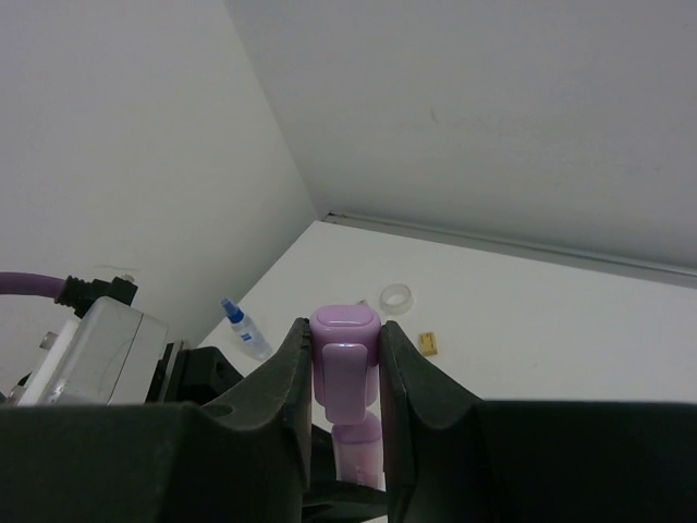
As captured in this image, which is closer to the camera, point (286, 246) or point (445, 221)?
point (445, 221)

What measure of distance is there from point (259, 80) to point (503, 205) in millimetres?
540

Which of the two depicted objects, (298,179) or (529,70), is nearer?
(529,70)

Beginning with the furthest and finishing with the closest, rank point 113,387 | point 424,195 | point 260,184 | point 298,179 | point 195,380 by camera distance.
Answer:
1. point 298,179
2. point 260,184
3. point 424,195
4. point 195,380
5. point 113,387

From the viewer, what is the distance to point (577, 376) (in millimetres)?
514

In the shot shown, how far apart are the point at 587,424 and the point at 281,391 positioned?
6.4 centimetres

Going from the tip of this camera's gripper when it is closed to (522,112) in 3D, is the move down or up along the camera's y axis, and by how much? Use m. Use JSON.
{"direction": "up", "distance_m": 0.238}

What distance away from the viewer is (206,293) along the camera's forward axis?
868mm

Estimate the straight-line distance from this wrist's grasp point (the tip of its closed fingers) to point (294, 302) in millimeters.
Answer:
628

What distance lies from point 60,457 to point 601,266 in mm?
725

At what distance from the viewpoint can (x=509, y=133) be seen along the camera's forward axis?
0.63 metres

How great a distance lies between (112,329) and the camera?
12.9 cm

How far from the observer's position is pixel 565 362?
1.744 ft

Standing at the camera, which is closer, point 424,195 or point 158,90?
point 158,90

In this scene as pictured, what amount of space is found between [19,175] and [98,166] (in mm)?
105

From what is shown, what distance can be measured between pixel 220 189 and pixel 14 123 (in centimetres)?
33.8

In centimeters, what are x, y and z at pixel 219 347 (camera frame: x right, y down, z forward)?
(-23.3, 14.3, 74.1)

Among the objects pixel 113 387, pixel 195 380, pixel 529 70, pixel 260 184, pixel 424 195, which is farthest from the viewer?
pixel 260 184

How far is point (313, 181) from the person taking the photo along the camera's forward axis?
3.273 feet

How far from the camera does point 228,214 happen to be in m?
0.87

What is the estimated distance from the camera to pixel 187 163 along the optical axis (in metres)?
0.78

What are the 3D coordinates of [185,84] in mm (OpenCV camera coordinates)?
(-295, -315, 745)

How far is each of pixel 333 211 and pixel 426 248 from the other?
33.0 centimetres

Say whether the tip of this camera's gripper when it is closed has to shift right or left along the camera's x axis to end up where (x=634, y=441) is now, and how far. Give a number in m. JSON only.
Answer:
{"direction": "right", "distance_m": 0.023}

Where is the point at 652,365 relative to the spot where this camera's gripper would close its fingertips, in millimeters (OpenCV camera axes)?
(351, 95, 347)

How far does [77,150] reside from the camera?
637mm

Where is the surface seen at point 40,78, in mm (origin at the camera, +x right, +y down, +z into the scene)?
(-431, -255, 582)
